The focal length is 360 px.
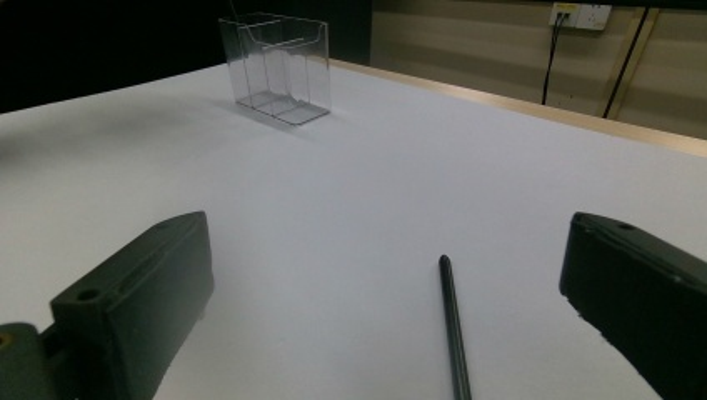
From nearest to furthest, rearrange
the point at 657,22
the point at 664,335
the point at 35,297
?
the point at 664,335, the point at 35,297, the point at 657,22

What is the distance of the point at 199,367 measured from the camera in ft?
0.57

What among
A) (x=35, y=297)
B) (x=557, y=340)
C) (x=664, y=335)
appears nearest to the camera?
(x=664, y=335)

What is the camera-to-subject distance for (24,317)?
201 mm

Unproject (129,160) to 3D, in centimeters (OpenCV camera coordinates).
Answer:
(-21.8, -3.7, 35.1)

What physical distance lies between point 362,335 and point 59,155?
0.37m

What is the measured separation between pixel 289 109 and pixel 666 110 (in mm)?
1357

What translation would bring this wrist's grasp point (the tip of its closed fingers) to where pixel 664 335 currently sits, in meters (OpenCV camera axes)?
(0.048, 0.018, -0.047)

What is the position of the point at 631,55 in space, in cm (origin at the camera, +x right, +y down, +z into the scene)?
(90.4, -46.6, 116.6)

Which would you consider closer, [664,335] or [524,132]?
[664,335]

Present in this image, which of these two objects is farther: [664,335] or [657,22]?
[657,22]

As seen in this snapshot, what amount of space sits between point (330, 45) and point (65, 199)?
1160 mm

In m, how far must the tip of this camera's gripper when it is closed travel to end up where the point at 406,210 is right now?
0.16

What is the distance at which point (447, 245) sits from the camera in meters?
0.24

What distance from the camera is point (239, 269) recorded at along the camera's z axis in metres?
0.23

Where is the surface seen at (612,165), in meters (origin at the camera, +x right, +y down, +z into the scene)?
(0.230, -0.030, 0.318)

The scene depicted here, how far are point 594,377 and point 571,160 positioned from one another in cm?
22.0

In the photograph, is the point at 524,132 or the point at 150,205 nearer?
the point at 150,205

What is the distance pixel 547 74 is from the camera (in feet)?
4.33

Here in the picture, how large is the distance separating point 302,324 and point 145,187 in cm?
20.6

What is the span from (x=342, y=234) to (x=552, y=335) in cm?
13.7

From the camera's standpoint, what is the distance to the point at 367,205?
28.0 centimetres

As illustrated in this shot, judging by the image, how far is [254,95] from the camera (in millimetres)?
434

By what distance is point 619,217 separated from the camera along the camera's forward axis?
10.18 inches

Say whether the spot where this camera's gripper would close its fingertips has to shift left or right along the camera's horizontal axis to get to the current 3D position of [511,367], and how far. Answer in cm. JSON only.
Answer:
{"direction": "right", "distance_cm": 6.6}

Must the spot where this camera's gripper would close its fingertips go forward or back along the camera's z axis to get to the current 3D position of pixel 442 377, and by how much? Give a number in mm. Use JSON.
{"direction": "forward", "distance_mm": 55}

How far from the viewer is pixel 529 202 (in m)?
0.28
